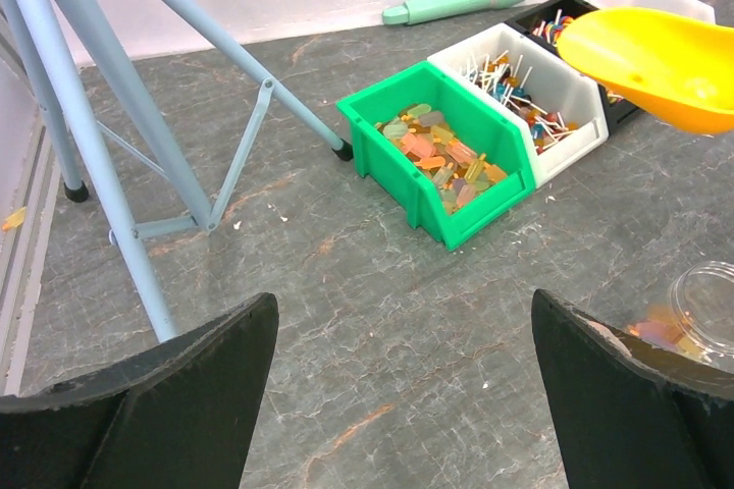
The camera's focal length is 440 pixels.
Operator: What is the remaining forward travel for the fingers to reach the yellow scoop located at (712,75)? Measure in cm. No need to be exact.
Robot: 15 cm
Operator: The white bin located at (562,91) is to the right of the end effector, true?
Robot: yes
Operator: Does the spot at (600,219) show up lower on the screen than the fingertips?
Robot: no
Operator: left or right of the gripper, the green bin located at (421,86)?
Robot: right
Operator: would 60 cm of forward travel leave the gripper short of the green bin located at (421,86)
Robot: no
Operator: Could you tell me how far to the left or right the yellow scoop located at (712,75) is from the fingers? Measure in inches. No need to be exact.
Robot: 7 in right
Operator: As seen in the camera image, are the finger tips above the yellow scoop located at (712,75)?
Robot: no
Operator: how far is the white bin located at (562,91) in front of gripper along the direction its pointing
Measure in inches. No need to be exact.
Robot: 15 in
